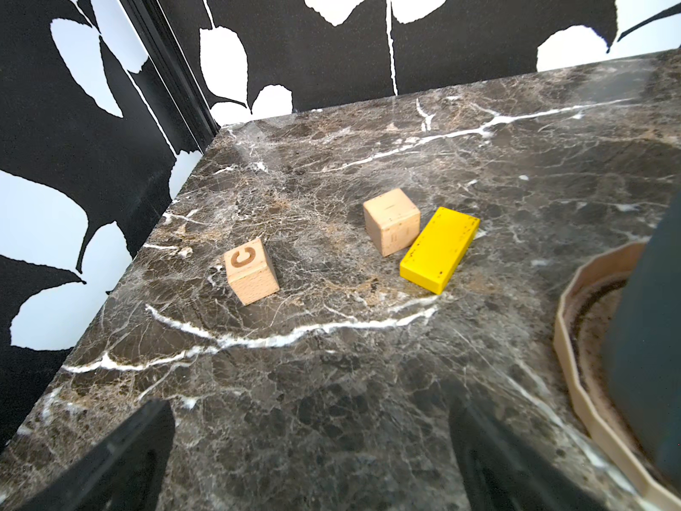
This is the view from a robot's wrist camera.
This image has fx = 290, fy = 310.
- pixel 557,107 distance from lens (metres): 0.29
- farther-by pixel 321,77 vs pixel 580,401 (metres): 0.25
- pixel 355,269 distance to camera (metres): 0.22
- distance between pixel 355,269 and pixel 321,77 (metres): 0.29
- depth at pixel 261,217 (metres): 0.27
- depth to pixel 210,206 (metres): 0.30
